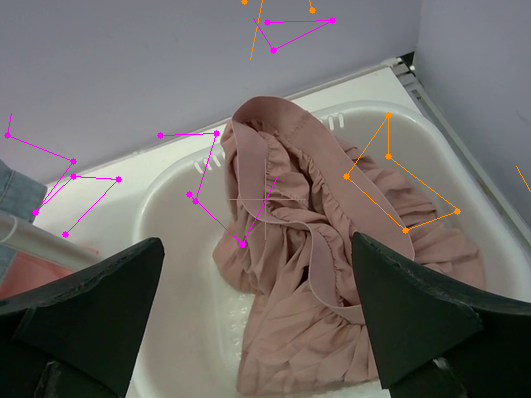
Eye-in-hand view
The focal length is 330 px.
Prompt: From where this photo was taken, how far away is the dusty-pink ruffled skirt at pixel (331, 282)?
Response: approximately 284 mm

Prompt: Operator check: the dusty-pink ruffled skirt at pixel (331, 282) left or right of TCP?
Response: right

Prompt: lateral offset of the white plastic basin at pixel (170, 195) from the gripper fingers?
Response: 108 mm left

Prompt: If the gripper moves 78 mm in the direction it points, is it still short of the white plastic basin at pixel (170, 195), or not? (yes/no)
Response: yes

